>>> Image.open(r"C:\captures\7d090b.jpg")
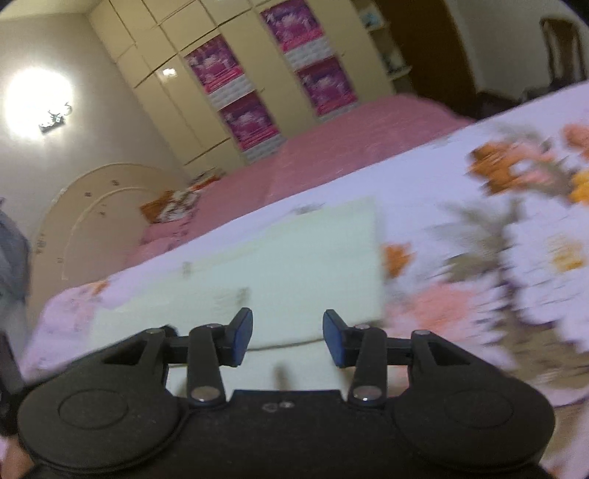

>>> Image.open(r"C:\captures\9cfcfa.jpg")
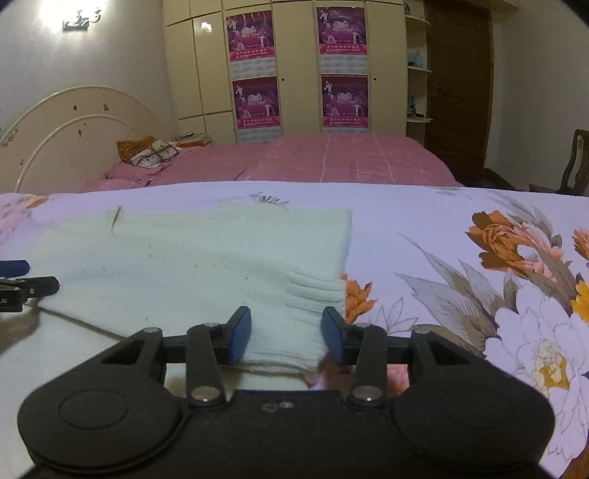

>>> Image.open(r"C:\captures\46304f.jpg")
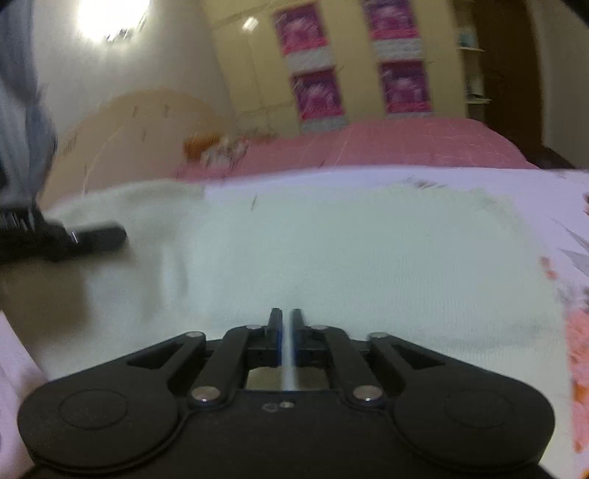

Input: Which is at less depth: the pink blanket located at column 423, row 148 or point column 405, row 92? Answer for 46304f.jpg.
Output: The pink blanket located at column 423, row 148
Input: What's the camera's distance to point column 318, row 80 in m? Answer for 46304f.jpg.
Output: 1.95 metres
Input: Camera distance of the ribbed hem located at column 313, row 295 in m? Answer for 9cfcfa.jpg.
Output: 0.15 metres
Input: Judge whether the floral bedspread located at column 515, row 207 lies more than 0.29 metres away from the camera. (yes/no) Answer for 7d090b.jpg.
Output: No
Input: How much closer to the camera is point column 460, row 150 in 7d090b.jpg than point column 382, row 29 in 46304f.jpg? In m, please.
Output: 1.24 metres
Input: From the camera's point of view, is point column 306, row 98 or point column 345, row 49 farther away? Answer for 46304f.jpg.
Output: Point column 306, row 98
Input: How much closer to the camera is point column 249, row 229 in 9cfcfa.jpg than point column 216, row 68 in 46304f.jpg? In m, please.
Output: 1.71 metres
